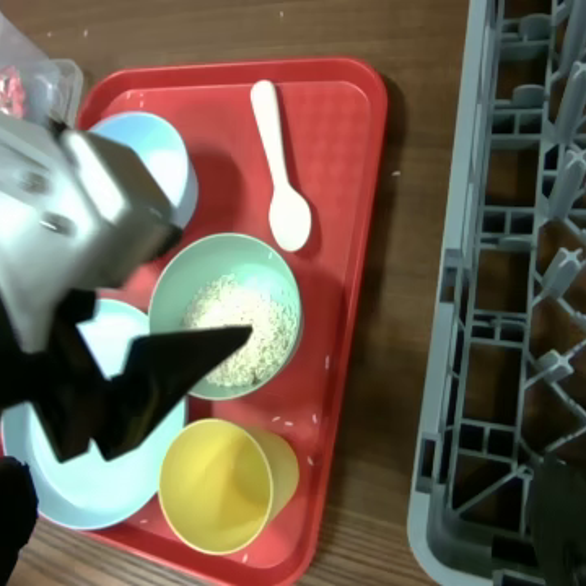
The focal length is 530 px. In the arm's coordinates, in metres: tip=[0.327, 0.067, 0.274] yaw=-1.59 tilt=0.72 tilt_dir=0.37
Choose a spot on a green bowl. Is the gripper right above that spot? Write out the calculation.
Green bowl: pixel (223, 254)
Going straight down, the gripper lands at: (414, 433)
Offset right in the picture ≈ -0.132 m
Offset up in the picture ≈ 0.130 m
Picture right, in the arm's axes = (cos(yaw), sin(yaw)) = (cos(-1.59), sin(-1.59)) = (-0.019, -1.000)
Picture up, in the arm's axes = (-sin(yaw), cos(yaw)) = (1.000, -0.019)
Move = offset right * picture right + offset up * picture up = -0.132 * (-0.019, -1.000) + 0.130 * (1.000, -0.019) = (0.133, 0.130) m
Target = tip + move = (0.327, 0.067) + (0.133, 0.130) = (0.460, 0.197) m
Length of the move = sqrt(0.133^2 + 0.130^2) = 0.186 m
Lined up (within 0.02 m)? 0.186 >= 0.02, so no
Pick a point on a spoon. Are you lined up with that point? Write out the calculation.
Spoon: pixel (288, 209)
Going straight down, the gripper lands at: (414, 433)
Offset right in the picture ≈ -0.086 m
Offset up in the picture ≈ 0.168 m
Picture right, in the arm's axes = (cos(yaw), sin(yaw)) = (cos(-1.59), sin(-1.59)) = (-0.019, -1.000)
Picture up, in the arm's axes = (-sin(yaw), cos(yaw)) = (1.000, -0.019)
Move = offset right * picture right + offset up * picture up = -0.086 * (-0.019, -1.000) + 0.168 * (1.000, -0.019) = (0.170, 0.083) m
Target = tip + move = (0.327, 0.067) + (0.170, 0.083) = (0.497, 0.150) m
Length of the move = sqrt(0.170^2 + 0.083^2) = 0.189 m
Lined up (within 0.02 m)? 0.189 >= 0.02, so no
